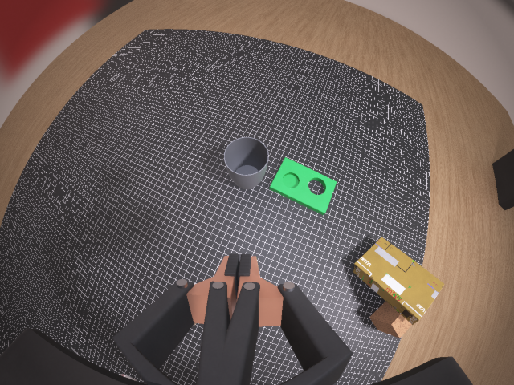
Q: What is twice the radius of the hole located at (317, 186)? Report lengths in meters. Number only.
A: 0.033
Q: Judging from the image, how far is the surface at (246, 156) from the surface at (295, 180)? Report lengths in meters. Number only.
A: 0.096
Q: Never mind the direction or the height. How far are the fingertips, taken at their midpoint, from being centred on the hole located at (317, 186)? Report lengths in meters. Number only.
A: 0.180
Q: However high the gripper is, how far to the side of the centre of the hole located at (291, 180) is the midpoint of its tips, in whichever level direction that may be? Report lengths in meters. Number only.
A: 0.163
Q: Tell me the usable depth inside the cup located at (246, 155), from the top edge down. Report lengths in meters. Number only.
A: 0.072
